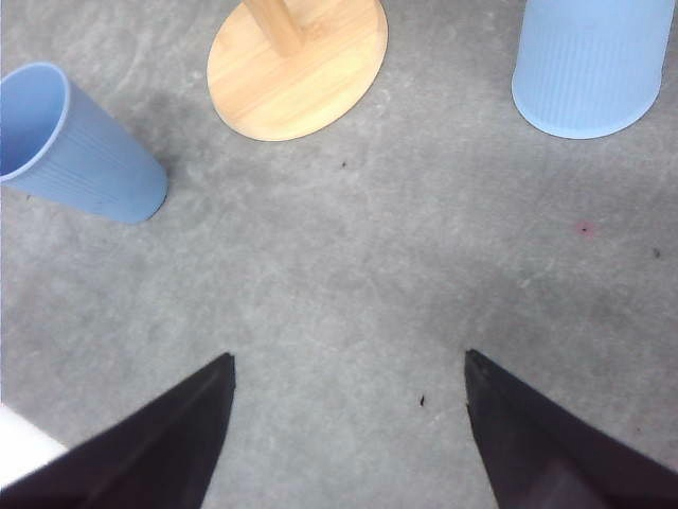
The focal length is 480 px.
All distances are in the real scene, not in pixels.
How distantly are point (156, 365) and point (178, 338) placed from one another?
24mm

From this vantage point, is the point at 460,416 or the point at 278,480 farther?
the point at 278,480

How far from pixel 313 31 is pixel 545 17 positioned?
0.617 feet

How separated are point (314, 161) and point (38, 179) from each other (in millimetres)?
171

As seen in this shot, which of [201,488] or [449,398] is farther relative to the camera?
[449,398]

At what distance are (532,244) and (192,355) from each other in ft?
0.761

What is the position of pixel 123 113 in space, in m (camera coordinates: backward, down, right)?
(-0.427, -0.123, -0.199)

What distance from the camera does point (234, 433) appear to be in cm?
30.2

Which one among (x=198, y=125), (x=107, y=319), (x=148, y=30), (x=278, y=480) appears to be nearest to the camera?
(x=278, y=480)

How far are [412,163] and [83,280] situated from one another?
0.273 meters

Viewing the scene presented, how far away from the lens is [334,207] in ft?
1.081

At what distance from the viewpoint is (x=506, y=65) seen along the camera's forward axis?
320 mm

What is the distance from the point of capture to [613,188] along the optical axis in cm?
27.5

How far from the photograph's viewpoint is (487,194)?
0.975 ft

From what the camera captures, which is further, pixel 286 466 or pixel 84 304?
pixel 84 304

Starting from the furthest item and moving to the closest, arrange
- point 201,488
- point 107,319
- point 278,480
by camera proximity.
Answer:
point 107,319, point 278,480, point 201,488

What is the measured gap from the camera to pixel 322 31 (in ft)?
1.192

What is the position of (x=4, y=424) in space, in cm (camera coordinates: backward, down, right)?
(-36.1, 13.0, -26.0)

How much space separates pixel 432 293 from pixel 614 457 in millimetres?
213

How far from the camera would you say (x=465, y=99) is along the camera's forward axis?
32.2cm

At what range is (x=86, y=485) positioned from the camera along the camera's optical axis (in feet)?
0.228

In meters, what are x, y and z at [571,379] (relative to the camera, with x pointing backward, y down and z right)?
(-0.252, 0.066, 0.117)

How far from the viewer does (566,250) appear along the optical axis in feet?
0.893
